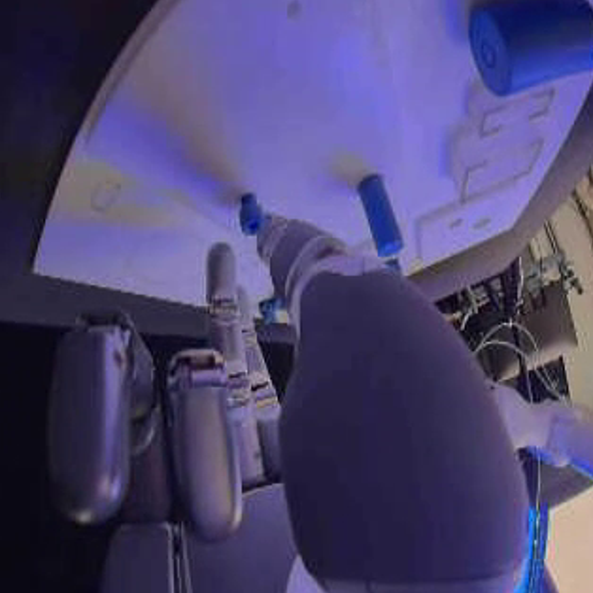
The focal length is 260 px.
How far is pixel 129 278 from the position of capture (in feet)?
0.576

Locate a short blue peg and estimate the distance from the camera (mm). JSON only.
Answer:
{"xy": [378, 218], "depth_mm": 132}

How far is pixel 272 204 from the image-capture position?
0.521 feet

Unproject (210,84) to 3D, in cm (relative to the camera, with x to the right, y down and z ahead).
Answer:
(-3.4, -6.7, 8.4)

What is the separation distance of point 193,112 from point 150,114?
18 mm

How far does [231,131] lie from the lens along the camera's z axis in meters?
0.106

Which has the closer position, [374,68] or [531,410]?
[374,68]

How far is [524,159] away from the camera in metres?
0.133

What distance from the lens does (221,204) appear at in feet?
0.477

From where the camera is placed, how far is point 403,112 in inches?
4.58

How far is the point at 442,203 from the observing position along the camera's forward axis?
20.6 cm

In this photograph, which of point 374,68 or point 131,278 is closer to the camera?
point 374,68

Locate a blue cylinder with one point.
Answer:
(537, 38)

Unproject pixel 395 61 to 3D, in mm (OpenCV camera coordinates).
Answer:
(42, -85, 91)

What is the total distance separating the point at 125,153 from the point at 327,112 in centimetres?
9.4

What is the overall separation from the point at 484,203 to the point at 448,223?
0.137 feet

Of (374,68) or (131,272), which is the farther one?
(131,272)

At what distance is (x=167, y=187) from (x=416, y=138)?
0.143m

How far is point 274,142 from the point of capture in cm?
11.9
